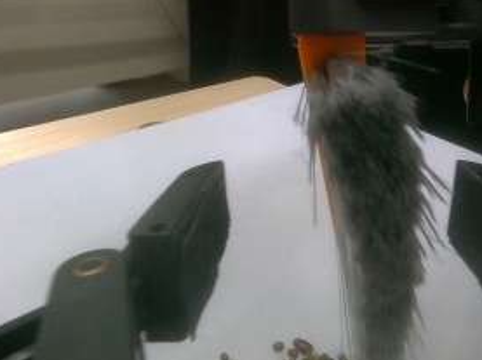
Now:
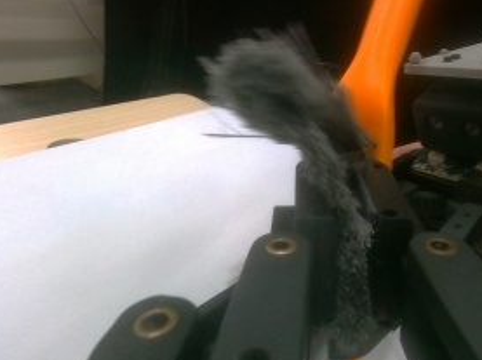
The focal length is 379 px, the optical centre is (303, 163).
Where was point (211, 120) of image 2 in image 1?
[287, 98]
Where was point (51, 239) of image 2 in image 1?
[140, 209]
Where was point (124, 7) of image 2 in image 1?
[205, 1]
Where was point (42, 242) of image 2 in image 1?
[133, 212]
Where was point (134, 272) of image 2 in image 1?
hidden
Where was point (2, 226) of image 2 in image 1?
[100, 198]
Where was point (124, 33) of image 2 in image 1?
[206, 26]
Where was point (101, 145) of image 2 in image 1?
[184, 124]
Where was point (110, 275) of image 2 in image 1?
hidden
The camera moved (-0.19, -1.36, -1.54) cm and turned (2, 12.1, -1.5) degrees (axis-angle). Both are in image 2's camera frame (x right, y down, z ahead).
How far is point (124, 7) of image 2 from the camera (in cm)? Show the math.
Match in image 1: (205, 1)
Lens distortion: small
Corrected for the turn = (205, 1) rotated by (-2, -12.1, 1.5) degrees = (120, 0)
Disparity in y = 0 - 7 = -7 px, too small to triangulate
Depth by eye ≈ 128.5 cm
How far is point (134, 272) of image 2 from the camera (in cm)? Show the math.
Match in image 1: hidden, so can't triangulate
Depth by eye ≈ 27.1 cm
